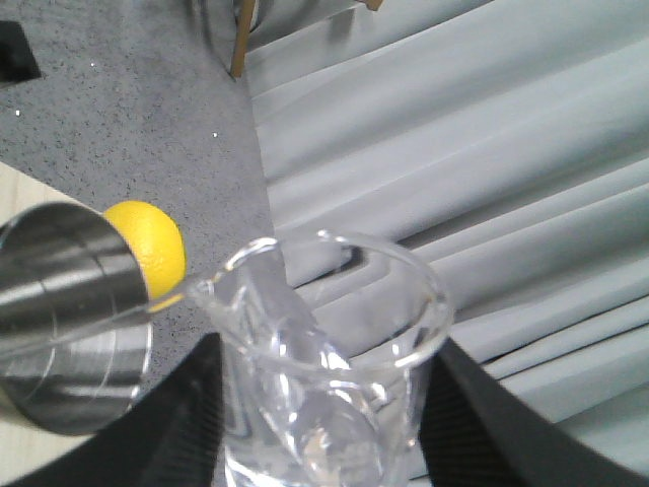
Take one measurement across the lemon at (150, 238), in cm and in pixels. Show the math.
Real size ≈ 6.7 cm
Opposite edges: (129, 201), (176, 283)
Size in the image = √((176 - 129)² + (283 - 201)²) = 95 px
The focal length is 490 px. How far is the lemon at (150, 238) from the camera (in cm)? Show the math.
Distance = focal length × real size / size in the image = 490 × 6.7 / 95 = 34.6 cm
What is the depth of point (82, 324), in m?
0.113
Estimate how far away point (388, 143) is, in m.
0.766
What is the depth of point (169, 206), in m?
0.509
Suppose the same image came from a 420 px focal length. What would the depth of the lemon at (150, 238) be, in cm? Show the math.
Distance = focal length × real size / size in the image = 420 × 6.7 / 95 = 29.6 cm
